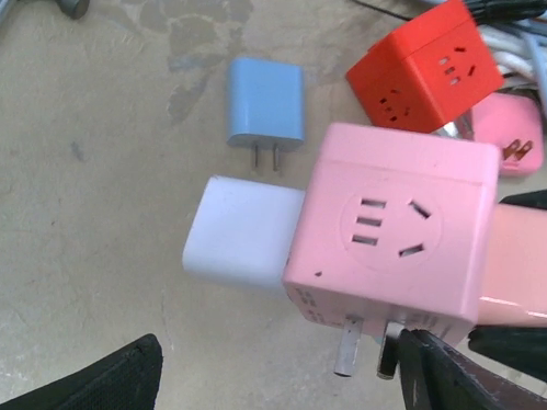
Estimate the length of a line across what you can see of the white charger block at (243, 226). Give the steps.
Real size ~ 3.7 cm
Edge pixels: (233, 284), (251, 182)
Apparent size = sqrt((251 - 233)**2 + (284 - 182)**2) = 104 px
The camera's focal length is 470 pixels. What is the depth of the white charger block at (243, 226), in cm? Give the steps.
Depth = focal length * real size / apparent size = 470 * 3.7 / 104 = 16.7 cm
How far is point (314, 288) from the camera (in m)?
0.14
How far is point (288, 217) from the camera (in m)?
0.16
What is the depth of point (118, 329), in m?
0.24
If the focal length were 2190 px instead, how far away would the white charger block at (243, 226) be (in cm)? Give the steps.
Depth = focal length * real size / apparent size = 2190 * 3.7 / 104 = 77.9 cm
